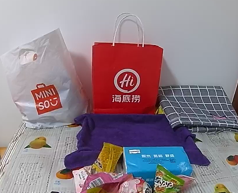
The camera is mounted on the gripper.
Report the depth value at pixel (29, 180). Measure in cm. 37.1
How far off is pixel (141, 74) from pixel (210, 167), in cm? 36.2
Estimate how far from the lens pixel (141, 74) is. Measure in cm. 58.6
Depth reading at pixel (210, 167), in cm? 42.2
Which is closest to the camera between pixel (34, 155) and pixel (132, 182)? pixel (132, 182)
